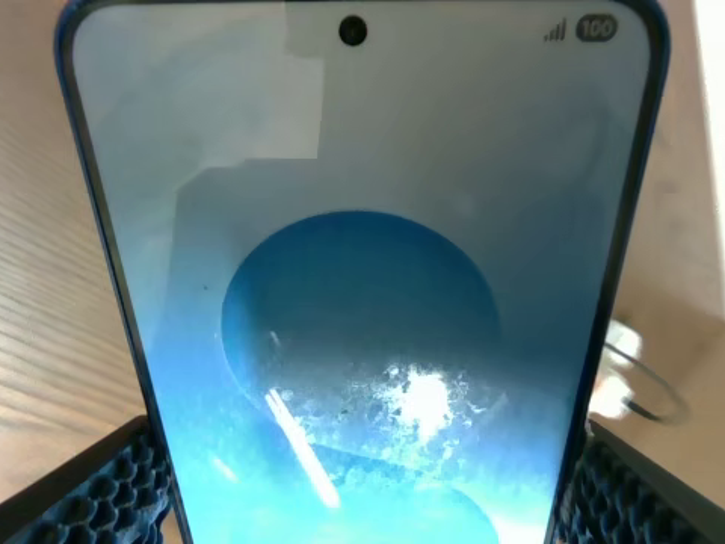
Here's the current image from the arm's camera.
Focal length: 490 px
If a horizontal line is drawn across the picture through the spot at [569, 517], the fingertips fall above it.
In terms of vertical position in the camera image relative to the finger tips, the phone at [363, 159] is further up.
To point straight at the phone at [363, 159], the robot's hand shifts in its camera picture up.
